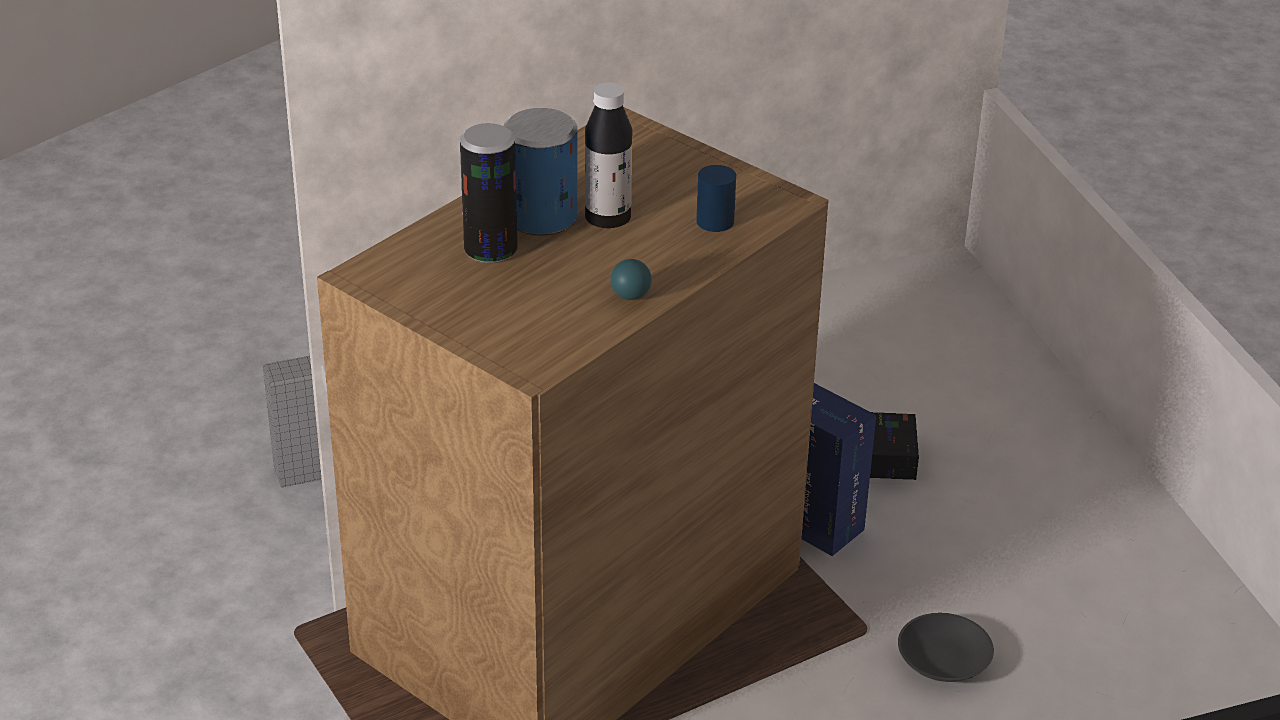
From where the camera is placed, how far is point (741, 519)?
94.11 inches

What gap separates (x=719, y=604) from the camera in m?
2.434

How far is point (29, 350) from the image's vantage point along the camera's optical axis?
13.841ft

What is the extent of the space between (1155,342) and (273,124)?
2.746 m

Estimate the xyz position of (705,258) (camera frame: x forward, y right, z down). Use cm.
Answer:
(216.5, 6.5, -10.1)

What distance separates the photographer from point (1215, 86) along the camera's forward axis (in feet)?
16.802

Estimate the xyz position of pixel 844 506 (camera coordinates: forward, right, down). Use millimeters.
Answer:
(2546, 240, 172)

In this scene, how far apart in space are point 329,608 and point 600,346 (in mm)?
1734

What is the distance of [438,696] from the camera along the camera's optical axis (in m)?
2.346

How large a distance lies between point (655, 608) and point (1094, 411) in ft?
2.550

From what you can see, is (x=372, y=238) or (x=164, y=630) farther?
(x=164, y=630)

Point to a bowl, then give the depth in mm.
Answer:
(945, 647), 2452 mm

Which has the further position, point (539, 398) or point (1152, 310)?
point (1152, 310)

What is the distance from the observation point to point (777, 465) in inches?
94.65

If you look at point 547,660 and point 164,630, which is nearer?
point 547,660

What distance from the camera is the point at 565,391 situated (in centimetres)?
201.3

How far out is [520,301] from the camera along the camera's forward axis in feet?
6.894

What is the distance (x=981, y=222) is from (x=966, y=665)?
825mm
